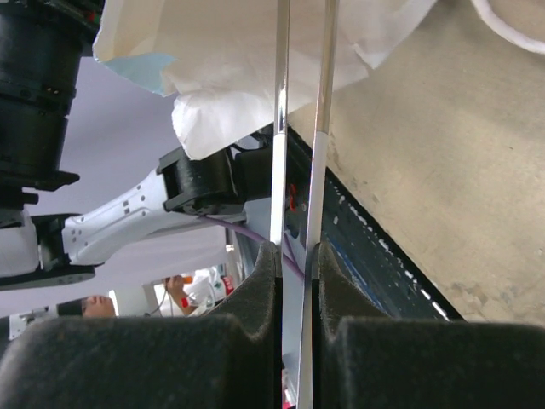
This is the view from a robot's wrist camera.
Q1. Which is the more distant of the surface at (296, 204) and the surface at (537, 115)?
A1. the surface at (296, 204)

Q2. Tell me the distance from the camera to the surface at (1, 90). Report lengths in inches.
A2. 10.2 inches

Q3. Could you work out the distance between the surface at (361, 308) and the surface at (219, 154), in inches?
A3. 14.1 inches

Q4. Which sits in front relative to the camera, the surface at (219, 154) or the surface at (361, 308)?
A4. the surface at (361, 308)

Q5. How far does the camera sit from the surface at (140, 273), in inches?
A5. 44.4 inches

